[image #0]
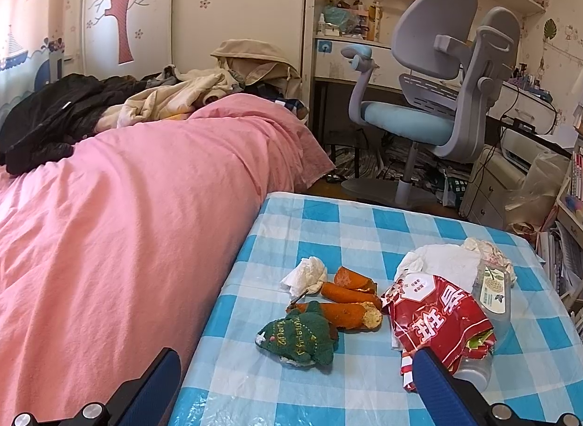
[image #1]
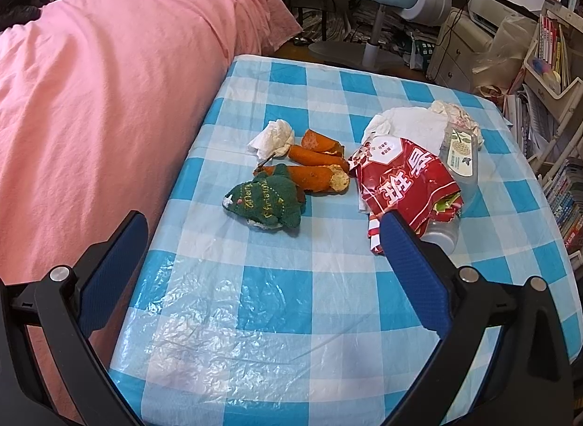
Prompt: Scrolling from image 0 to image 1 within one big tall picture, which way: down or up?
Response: down

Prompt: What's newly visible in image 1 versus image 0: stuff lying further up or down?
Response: down

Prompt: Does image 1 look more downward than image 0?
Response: yes

